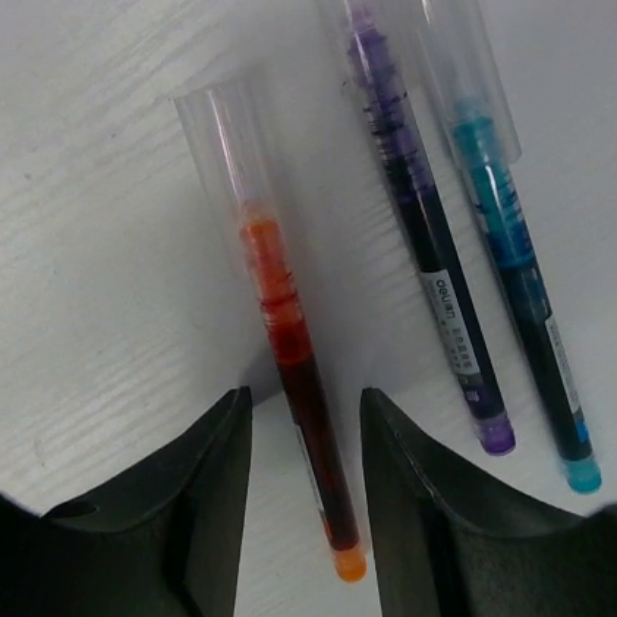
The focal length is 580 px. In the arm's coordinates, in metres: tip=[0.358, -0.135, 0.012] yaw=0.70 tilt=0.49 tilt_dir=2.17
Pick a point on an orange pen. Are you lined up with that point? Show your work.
Orange pen: at (217, 113)
Going straight down, the gripper lands at: (303, 374)
Offset right in the image ~ -0.019 m
Offset up in the image ~ 0.064 m
Image right, in the arm's axes = (cos(yaw), sin(yaw)) = (cos(0.70), sin(0.70)) = (0.765, 0.644)
Image up, in the arm's axes = (-sin(yaw), cos(yaw)) = (-0.644, 0.765)
Move = offset right * image right + offset up * image up = -0.019 * (0.765, 0.644) + 0.064 * (-0.644, 0.765) = (-0.056, 0.037) m
Target = tip + move = (0.358, -0.135) + (-0.056, 0.037) = (0.302, -0.098) m
Length of the move = sqrt((-0.056)**2 + 0.037**2) = 0.067 m
Lined up (within 0.02 m)? 0.067 >= 0.02, so no
